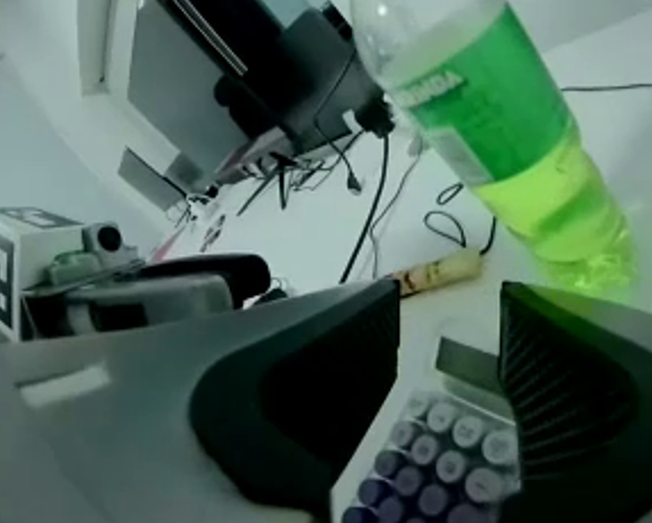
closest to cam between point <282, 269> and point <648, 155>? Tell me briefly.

It's point <648, 155>.

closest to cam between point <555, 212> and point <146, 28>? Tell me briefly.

It's point <555, 212>.

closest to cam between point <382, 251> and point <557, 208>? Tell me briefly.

It's point <557, 208>.

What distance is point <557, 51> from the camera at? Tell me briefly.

Estimated at 11.8 inches.

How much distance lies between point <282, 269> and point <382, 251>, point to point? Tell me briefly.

Around 8.7 inches.

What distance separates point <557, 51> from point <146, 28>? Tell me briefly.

Approximately 27.3 inches.

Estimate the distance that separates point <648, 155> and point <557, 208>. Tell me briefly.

Somewhere around 5.5 inches.

